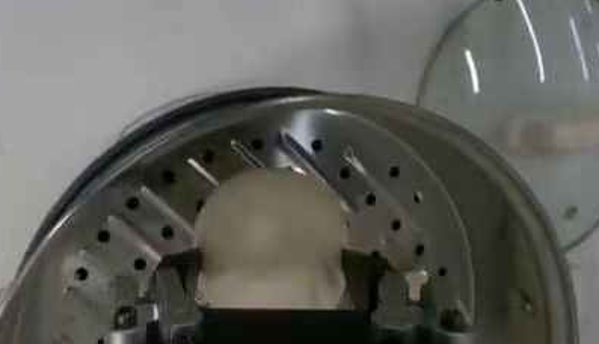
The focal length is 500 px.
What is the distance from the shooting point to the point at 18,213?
1.175 ft

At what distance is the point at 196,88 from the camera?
1.281 feet

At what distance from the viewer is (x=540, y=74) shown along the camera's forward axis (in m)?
0.51

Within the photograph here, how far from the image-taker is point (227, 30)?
39.1 cm

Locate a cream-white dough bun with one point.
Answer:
(269,239)

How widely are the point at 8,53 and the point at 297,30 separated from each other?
0.23m

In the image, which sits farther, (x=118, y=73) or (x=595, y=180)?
(x=595, y=180)

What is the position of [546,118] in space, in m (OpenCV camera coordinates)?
(0.227, -0.050, 0.480)

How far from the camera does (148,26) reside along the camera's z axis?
36.9cm

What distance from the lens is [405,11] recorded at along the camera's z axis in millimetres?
446

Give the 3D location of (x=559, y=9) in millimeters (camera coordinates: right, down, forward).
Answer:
(254, -160, 505)

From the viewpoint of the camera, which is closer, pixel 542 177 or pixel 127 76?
pixel 127 76

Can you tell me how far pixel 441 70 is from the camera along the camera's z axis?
0.47 metres

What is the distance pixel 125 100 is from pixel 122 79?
0.02 m

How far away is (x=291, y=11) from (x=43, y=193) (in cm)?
24.8

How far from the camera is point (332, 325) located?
6.53 inches

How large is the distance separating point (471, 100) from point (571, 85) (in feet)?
0.40

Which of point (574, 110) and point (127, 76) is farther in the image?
point (574, 110)
